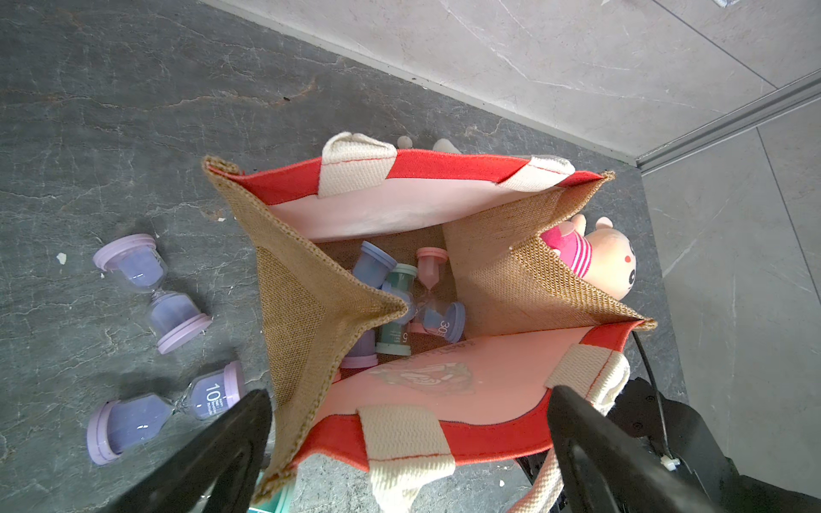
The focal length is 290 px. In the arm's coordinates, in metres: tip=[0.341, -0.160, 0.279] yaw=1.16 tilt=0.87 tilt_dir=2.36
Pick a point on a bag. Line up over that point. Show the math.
Bag: pixel (449, 407)
Going straight down, the gripper lands at: (318, 366)
Offset right in the image ≈ 0.054 m
Offset up in the image ≈ -0.014 m
Image right, in the arm's axes = (cos(yaw), sin(yaw)) = (cos(1.16), sin(1.16)) = (0.399, 0.917)
Image up, in the arm's axes = (-sin(yaw), cos(yaw)) = (-0.917, 0.399)
Move = offset right · image right + offset up · image up = 0.054 · (0.399, 0.917) + (-0.014) · (-0.917, 0.399) = (0.034, 0.044) m
New position = tip + move = (0.341, -0.160) + (0.034, 0.044) = (0.375, -0.116) m
Distance to move = √(0.034² + 0.044²) = 0.056 m
Lined up already (within 0.02 m)? 0.056 ≥ 0.02, so no
